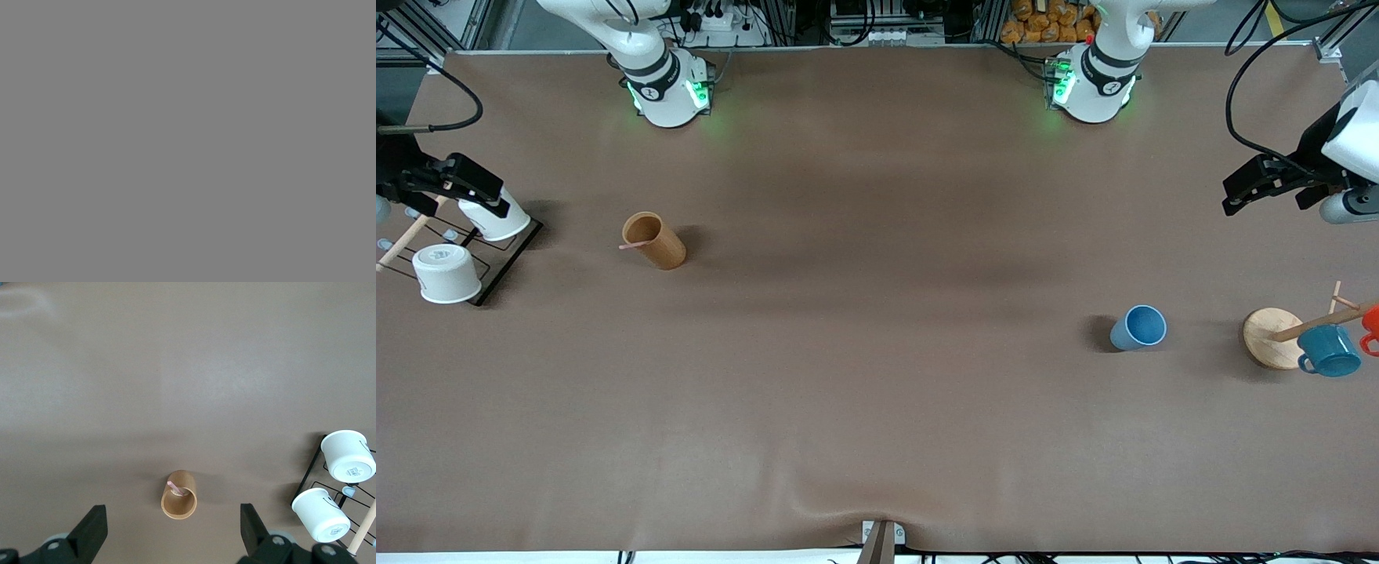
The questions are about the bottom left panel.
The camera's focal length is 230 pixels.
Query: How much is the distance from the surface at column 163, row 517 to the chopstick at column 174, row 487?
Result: Roughly 16.2 centimetres in a straight line.
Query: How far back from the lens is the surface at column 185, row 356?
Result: It's roughly 60.5 centimetres from the lens.
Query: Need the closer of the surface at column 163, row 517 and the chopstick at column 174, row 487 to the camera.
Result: Should be the chopstick at column 174, row 487.
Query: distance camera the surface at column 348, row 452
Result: Depth: 49.6 centimetres.
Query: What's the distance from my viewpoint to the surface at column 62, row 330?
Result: It's about 60.0 centimetres away.
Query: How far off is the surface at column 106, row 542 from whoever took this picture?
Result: It's roughly 66.0 centimetres from the lens.
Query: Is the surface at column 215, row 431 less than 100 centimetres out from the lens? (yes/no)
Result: yes
